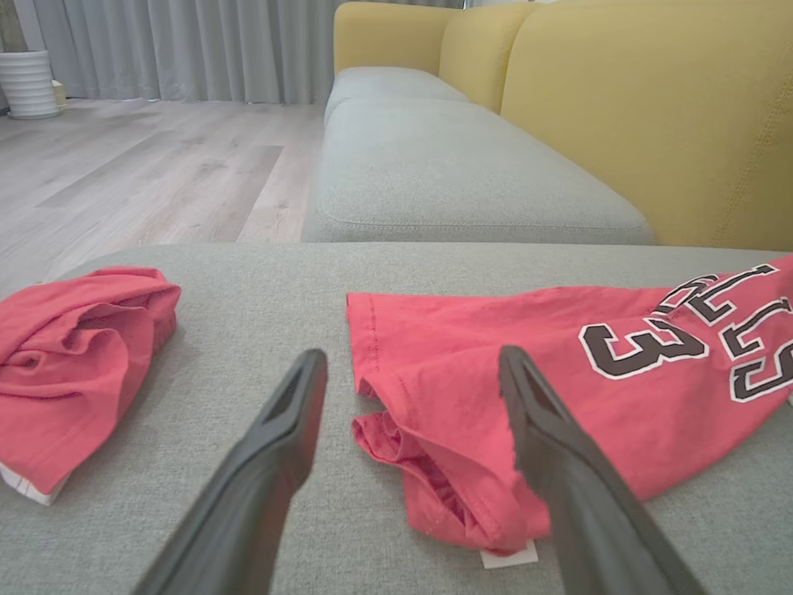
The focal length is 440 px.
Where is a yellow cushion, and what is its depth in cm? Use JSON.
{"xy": [740, 100], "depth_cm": 59.3}
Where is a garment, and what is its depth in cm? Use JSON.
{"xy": [8, 398], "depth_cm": 21.5}
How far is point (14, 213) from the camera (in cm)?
139.6
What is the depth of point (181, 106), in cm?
312.6
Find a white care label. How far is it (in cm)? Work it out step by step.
Pixel: (494, 560)
Endpoints: (483, 562), (535, 550)
Span in the image = √((535 − 483)² + (562 − 550)²) = 53 px
Actual span ≈ 2.5 cm
Depth = focal length × actual span / span in the image = 440 × 2.5 / 53 = 20.8 cm
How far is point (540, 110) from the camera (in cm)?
122.5
